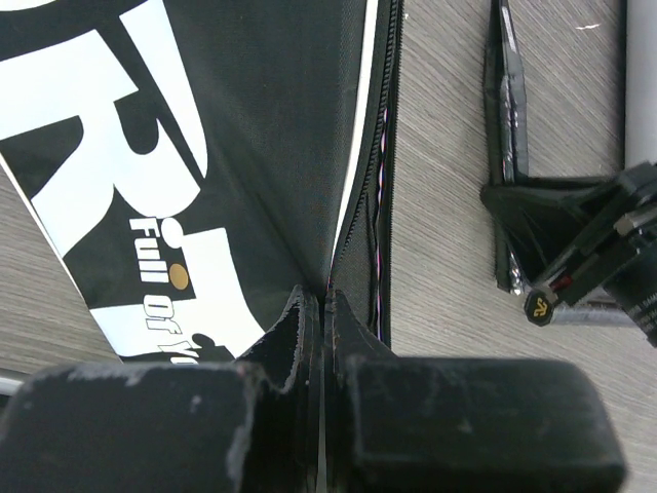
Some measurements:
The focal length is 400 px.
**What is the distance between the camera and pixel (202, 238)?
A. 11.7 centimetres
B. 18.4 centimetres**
B. 18.4 centimetres

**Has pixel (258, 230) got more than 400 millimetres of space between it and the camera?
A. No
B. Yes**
A. No

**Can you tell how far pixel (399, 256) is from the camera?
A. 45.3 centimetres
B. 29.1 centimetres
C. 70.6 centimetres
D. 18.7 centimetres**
B. 29.1 centimetres

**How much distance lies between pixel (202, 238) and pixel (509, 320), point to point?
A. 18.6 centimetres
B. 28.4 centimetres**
B. 28.4 centimetres

